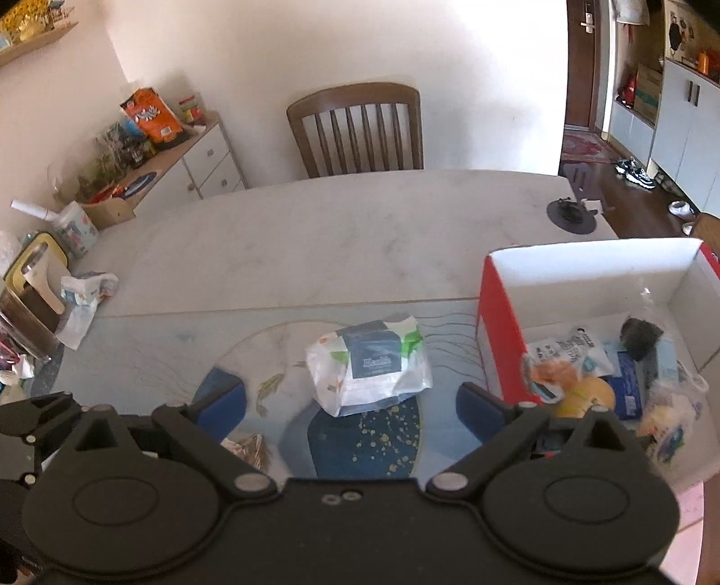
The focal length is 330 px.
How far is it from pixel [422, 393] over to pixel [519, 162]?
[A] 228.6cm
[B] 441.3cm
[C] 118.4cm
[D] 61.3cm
C
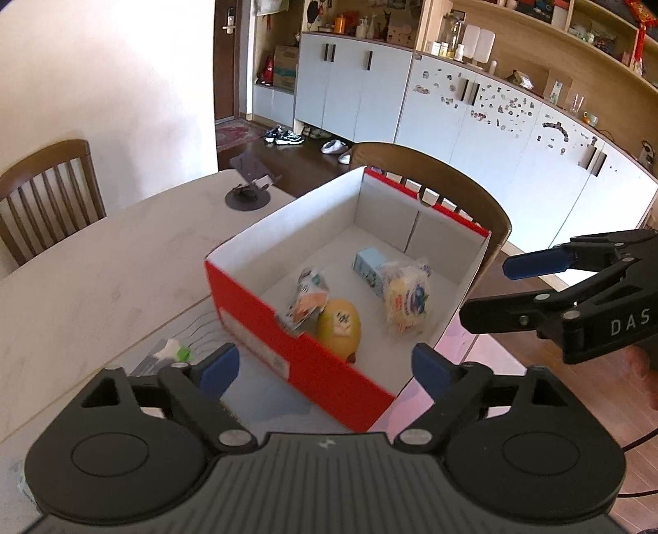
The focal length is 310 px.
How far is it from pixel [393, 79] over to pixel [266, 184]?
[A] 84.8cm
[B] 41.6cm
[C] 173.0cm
C
